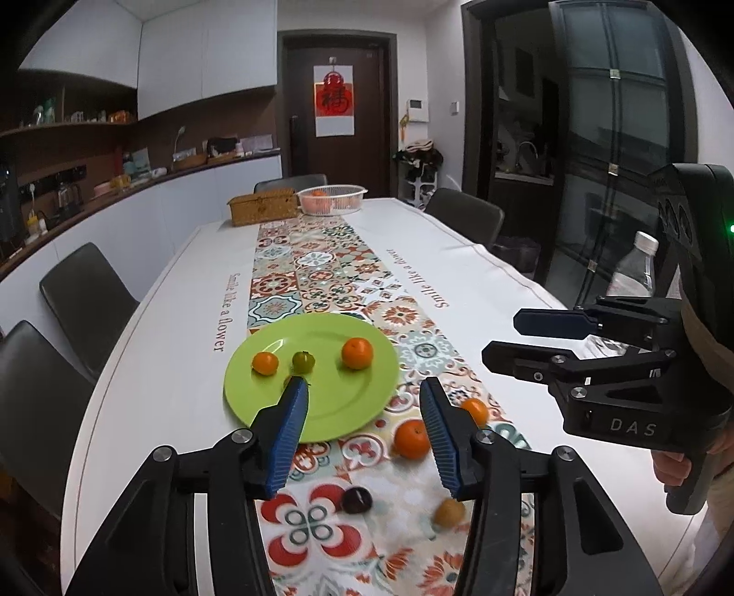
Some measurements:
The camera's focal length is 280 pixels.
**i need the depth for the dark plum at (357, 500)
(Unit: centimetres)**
20 cm, roughly.

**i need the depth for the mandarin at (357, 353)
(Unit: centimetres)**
34 cm, roughly.

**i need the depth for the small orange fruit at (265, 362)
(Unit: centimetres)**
33 cm, roughly.

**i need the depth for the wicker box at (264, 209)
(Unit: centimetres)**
93 cm, roughly.

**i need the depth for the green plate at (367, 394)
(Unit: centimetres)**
31 cm, roughly.

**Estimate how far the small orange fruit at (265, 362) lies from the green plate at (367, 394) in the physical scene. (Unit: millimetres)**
About 132 mm.

